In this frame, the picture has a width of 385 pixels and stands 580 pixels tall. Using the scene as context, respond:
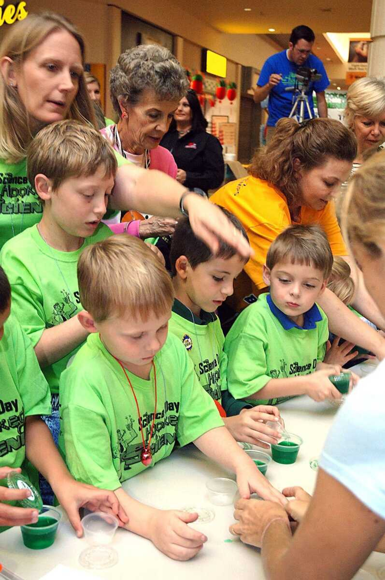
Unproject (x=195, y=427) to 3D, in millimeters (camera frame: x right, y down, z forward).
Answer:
(9, 369, 1633)

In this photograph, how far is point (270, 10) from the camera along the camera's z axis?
474 inches

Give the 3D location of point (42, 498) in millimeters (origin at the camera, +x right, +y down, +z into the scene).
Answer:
(-411, 572, 1670)

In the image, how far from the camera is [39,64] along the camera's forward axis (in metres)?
1.86

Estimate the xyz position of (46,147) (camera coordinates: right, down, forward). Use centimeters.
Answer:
(-43, -41, 177)

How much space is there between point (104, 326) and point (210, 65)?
1402cm

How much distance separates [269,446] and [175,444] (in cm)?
27

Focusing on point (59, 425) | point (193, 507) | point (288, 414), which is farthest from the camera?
point (288, 414)

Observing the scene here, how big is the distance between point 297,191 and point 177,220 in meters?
0.76

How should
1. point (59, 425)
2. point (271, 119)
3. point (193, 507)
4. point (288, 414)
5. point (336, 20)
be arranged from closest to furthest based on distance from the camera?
point (193, 507) < point (59, 425) < point (288, 414) < point (271, 119) < point (336, 20)

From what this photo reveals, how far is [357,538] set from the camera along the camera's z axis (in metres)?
0.84

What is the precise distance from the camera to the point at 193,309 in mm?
2021

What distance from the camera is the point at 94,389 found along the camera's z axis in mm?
1434

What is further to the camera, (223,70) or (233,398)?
(223,70)

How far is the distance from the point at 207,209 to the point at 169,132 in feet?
11.9

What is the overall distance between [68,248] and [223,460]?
2.53 ft

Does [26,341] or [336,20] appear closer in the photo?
[26,341]

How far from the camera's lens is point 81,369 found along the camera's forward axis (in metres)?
1.45

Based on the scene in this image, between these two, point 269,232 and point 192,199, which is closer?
point 192,199

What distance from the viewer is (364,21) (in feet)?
41.1

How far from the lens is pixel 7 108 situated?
187 cm

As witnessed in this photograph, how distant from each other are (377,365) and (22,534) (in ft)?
5.57

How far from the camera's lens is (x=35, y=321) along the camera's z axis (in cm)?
168
